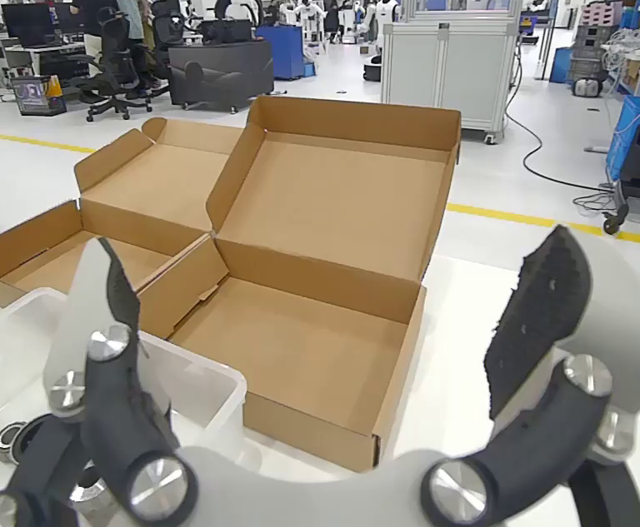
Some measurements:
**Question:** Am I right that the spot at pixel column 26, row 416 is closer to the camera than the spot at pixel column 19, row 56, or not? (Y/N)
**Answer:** Y

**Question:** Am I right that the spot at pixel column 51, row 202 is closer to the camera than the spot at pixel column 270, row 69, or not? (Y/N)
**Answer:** Y

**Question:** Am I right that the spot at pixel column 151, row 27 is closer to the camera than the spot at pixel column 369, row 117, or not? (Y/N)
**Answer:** N

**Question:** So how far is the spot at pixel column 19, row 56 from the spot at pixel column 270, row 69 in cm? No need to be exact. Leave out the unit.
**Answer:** 254

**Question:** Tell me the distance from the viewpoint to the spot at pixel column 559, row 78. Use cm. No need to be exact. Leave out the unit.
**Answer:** 438

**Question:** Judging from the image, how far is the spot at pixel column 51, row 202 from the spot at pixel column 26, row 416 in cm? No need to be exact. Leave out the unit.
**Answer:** 210

